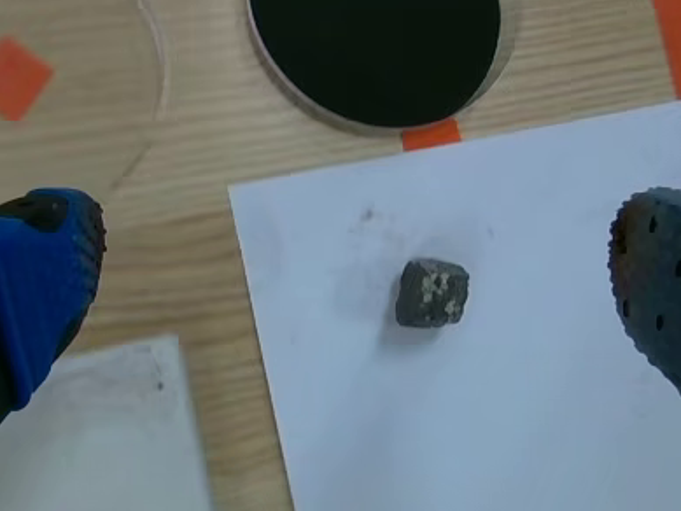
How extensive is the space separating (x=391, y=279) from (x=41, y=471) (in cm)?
11.4

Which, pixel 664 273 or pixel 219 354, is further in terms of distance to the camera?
pixel 219 354

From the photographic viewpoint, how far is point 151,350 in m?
0.188

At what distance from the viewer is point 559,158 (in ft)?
0.763

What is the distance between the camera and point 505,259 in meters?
0.226

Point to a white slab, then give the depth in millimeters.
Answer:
(90, 485), 183 millimeters

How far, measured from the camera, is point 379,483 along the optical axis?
213mm

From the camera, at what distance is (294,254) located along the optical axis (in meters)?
0.211

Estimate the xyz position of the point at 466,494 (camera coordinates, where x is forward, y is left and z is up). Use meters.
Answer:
(0.219, -0.038, -0.073)

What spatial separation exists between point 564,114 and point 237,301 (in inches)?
4.95

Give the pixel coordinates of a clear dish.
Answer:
(2, 74)

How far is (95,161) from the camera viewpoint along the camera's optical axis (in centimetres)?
20.0

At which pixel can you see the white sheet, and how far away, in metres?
(571, 485), 0.226 metres

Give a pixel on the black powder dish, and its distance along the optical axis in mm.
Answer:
(375, 7), 219 mm

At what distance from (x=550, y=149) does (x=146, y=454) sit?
158mm

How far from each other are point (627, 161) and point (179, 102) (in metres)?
0.151

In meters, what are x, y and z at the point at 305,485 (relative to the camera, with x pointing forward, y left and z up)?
(0.208, 0.011, -0.068)

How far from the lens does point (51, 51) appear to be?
19.9cm

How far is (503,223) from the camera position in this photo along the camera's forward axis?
0.227 meters

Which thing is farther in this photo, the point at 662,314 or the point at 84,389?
the point at 84,389
